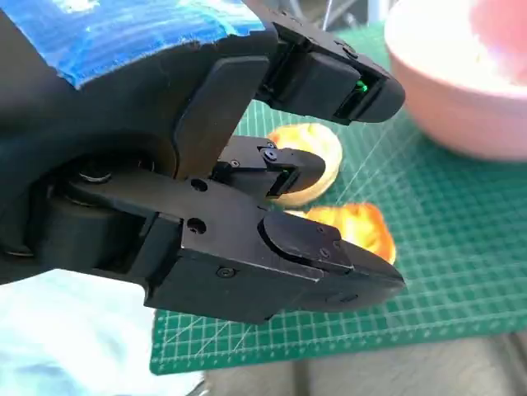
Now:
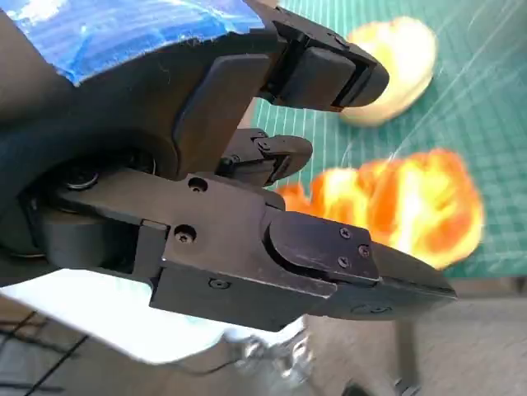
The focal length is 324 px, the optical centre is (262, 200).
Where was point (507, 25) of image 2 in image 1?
[386, 138]
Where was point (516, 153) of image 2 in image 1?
[401, 243]
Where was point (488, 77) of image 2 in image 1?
[378, 177]
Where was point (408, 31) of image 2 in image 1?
[323, 137]
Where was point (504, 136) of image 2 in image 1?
[392, 228]
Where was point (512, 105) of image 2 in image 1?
[395, 203]
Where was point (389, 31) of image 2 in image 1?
[308, 133]
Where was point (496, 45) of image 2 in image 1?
[381, 153]
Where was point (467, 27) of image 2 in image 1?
[360, 133]
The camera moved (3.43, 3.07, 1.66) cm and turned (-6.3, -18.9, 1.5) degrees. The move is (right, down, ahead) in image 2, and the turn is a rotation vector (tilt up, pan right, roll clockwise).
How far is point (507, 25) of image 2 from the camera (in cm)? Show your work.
Same point in image 1: (386, 138)
Lens distortion: small
Without the rotation = (386, 138) rotated by (6.3, 18.9, -1.5) degrees = (537, 76)
Parallax in y = 76 - 25 = 51 px
Pixels from centre = 76 - 200 = -124 px
Depth = (focal length * move down - pixels from centre * move ahead) / parallax = (324 * 3.07 - (-124) * 1.66) / 51 = (994.68 - (-205.84)) / 51 = 1200.52 / 51 = 23.5 cm
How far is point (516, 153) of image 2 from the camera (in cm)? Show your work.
Same point in image 1: (401, 243)
Lens distortion: small
Without the rotation = (401, 243) rotated by (6.3, 18.9, -1.5) degrees = (554, 207)
Parallax in y = 207 - 153 = 54 px
Pixels from centre = 207 - 200 = 7 px
Depth = (focal length * move down - pixels from centre * move ahead) / parallax = (324 * 3.07 - 7 * 1.66) / 54 = (994.68 - 11.62) / 54 = 983.06 / 54 = 18.2 cm
